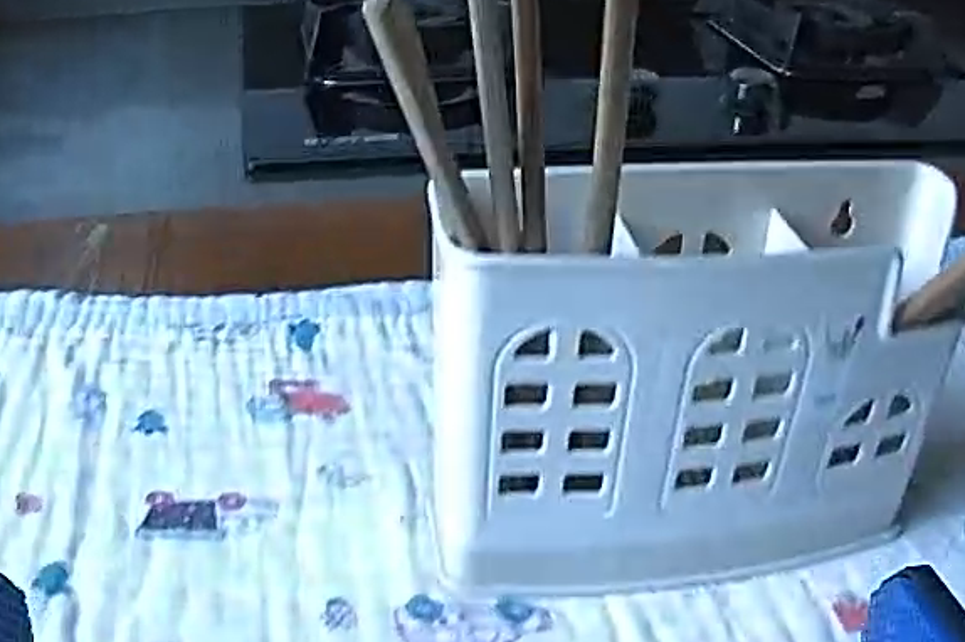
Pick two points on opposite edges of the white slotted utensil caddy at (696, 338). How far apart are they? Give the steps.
True size: about 15.7 cm
Edges: (690, 165), (705, 579)
Size in pixels = sqrt((705 - 690)^2 + (579 - 165)^2) = 414 px
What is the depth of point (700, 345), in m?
0.325
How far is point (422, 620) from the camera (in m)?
0.365
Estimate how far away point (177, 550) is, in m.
0.392
